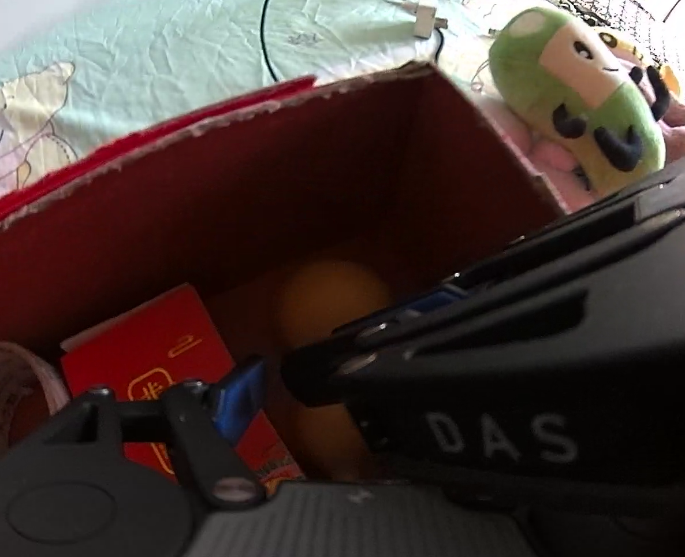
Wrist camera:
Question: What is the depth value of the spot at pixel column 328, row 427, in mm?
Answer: Around 199 mm.

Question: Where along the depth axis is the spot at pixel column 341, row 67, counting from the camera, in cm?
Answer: Around 34.5 cm.

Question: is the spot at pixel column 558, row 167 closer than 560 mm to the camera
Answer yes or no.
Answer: Yes.

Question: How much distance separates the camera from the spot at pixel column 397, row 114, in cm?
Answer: Around 17.8 cm.

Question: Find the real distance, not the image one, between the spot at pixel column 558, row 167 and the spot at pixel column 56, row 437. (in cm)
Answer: Around 26.7 cm.

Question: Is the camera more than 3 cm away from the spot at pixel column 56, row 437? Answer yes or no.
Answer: Yes.

